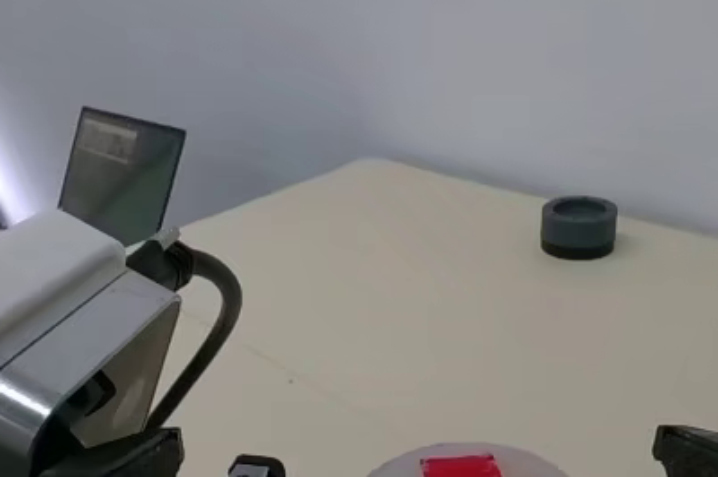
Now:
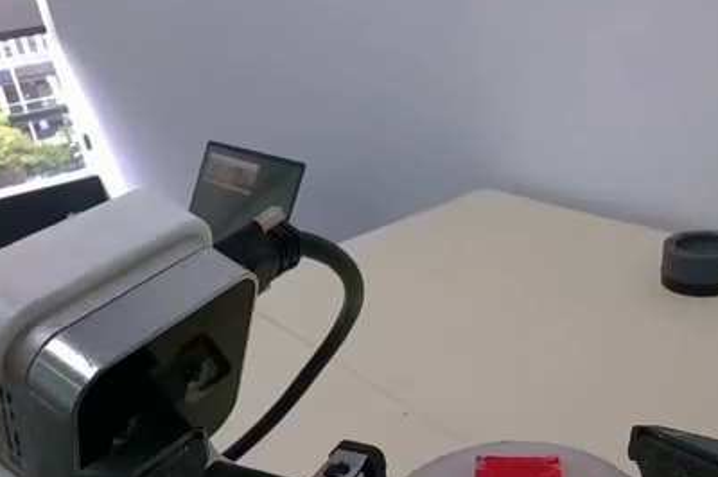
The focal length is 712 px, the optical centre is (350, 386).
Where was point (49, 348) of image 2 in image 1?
moved
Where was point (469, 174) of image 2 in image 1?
[355, 144]
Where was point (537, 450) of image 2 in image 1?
moved
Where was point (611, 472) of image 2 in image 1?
moved
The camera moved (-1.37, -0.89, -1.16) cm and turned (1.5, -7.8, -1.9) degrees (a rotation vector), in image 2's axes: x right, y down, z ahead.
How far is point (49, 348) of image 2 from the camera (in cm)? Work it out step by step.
In image 1: it moved, so can't triangulate
Depth ~ 10.2 cm
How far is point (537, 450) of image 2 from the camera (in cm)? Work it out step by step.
In image 1: it moved, so can't triangulate
Depth ~ 9.3 cm
